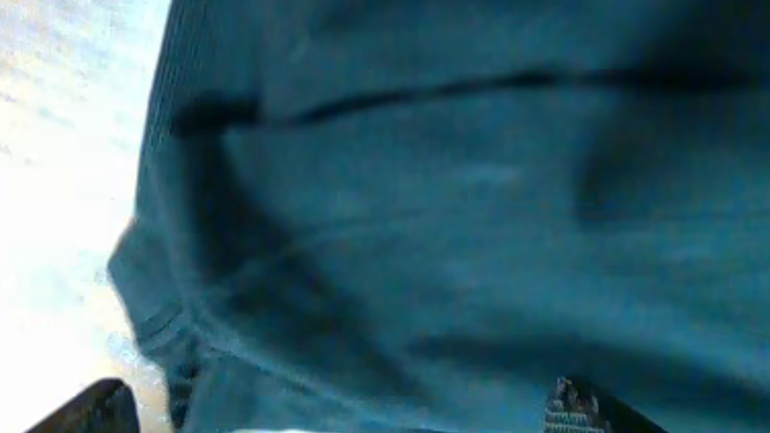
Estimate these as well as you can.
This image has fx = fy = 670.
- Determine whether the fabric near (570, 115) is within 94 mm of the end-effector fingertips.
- yes
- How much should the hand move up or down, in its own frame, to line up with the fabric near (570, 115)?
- up 32 mm
